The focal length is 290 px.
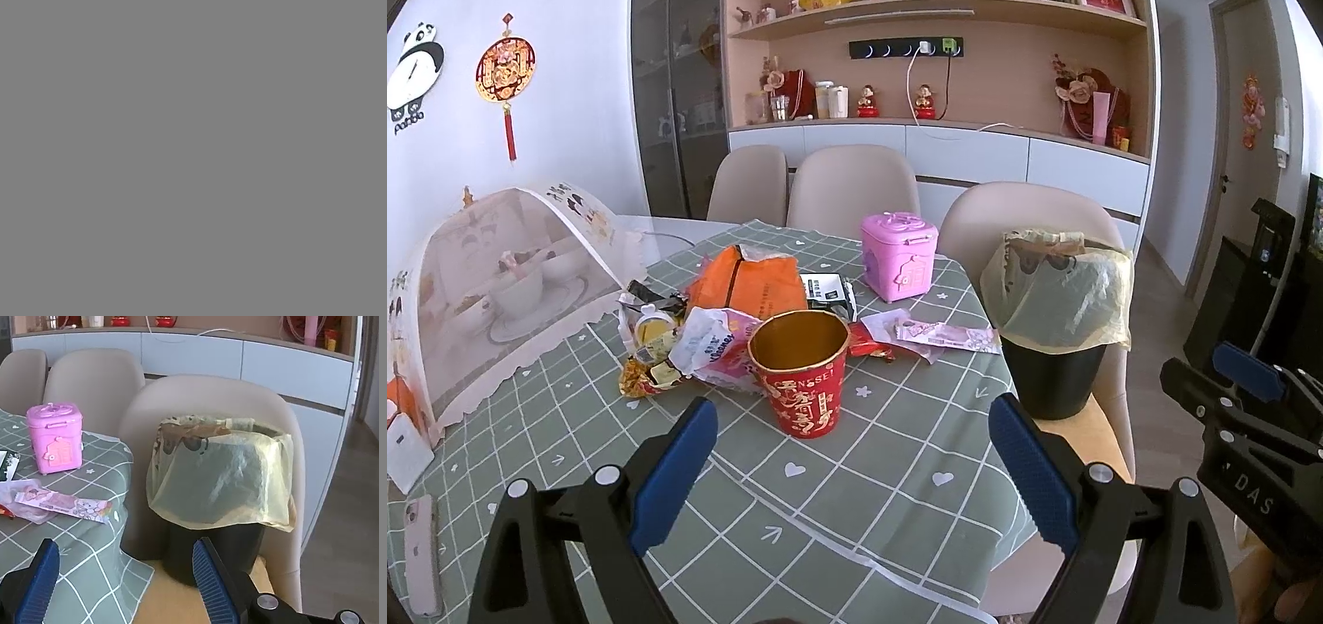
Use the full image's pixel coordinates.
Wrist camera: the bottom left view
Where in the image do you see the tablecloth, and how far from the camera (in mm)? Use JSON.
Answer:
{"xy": [78, 580], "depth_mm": 259}

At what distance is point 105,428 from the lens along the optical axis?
3.602ft

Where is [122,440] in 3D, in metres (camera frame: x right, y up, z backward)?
(-0.132, 0.059, -0.570)

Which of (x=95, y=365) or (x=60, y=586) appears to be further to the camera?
(x=95, y=365)

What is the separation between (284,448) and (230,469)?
0.102 metres

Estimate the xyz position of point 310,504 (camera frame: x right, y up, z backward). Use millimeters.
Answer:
(518, -141, -1178)

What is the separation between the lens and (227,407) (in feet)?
1.938

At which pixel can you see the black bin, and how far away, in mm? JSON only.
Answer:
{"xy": [214, 513], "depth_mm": 416}

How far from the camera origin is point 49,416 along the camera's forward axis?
1.247ft

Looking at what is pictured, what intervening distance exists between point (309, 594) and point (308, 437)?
685 mm

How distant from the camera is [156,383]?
23.01 inches

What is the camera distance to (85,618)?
0.810ft

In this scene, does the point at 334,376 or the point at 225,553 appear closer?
the point at 225,553

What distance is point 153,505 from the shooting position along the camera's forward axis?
0.468 metres

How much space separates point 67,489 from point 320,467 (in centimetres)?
99.2

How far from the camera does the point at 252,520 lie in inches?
16.12

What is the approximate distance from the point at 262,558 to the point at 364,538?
4.369 ft

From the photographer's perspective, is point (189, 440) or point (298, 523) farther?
point (298, 523)

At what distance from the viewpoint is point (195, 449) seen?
16.00 inches
